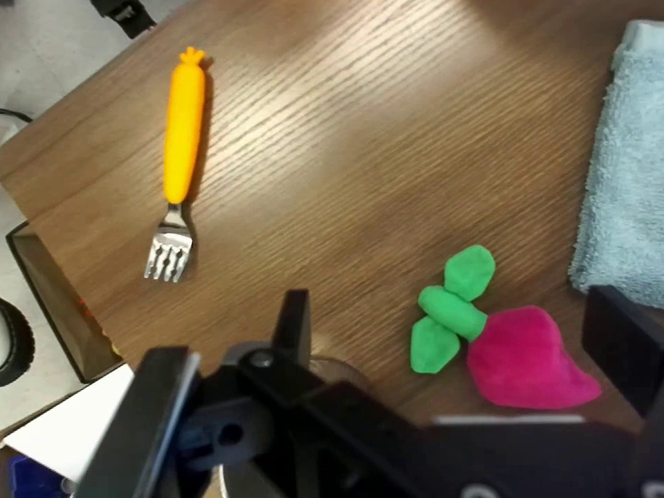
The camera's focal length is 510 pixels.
From this vantage point, how far off is the surface at column 481, row 370 in centimeters? No need to be exact. Answer in a sentence.
Answer: Along the camera's viewing axis, the surface at column 481, row 370 is 31 centimeters out.
Could you estimate how far the surface at column 470, row 188 is from the camera in centimeters? No need to be exact. Answer in a sentence.
Answer: From where the picture was taken, the surface at column 470, row 188 is about 33 centimeters away.
Let me know the depth of the surface at column 198, row 106. Report lengths in centimeters. No need to be exact. Answer in a sentence.
Answer: The scene depth at the surface at column 198, row 106 is 34 centimeters.
am i right that the surface at column 0, row 458 is further from camera than the surface at column 280, row 287
Answer: Yes
Is the camera closer to the surface at column 154, row 359 than to the surface at column 33, row 260?
Answer: Yes
